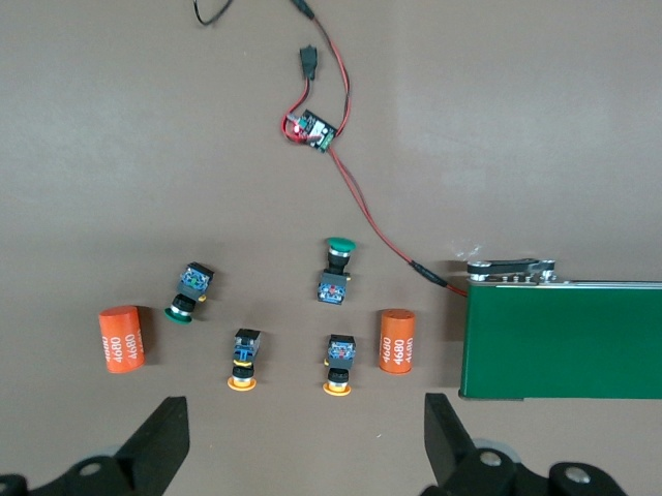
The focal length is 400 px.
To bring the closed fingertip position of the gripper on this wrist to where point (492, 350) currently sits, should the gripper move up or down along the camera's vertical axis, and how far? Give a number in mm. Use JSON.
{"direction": "down", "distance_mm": 63}

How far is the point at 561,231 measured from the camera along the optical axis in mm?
549

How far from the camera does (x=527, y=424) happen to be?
0.598 metres

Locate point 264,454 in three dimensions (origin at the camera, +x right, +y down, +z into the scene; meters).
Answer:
(-0.106, 0.306, 0.603)

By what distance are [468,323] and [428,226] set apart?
13.8cm

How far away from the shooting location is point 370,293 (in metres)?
0.564

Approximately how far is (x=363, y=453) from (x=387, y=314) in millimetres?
230

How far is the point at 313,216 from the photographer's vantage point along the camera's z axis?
54.3cm

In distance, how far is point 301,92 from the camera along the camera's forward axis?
51.4 cm

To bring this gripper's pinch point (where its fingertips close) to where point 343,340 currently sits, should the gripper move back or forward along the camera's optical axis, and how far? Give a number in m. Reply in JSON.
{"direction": "forward", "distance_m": 0.390}

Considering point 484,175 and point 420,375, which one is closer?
point 484,175

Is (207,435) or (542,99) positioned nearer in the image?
(542,99)

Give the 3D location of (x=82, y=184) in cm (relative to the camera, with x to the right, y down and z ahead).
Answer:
(-33.7, -9.1, 53.1)

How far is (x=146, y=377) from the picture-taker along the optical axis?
581 millimetres

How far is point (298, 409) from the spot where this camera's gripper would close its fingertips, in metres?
0.463

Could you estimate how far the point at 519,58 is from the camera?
0.509 meters

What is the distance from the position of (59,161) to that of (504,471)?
61.5 cm

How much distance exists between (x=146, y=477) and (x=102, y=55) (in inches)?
21.83

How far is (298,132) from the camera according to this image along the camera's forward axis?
1.685ft

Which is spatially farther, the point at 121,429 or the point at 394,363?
the point at 121,429

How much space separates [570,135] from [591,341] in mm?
269

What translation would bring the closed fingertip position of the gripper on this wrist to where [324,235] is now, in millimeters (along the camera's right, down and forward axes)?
(-3, -86, 384)

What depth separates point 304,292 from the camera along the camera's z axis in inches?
22.16

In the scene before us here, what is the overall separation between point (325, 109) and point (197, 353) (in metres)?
0.386

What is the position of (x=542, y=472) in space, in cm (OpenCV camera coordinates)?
(31.9, 33.8, 60.9)
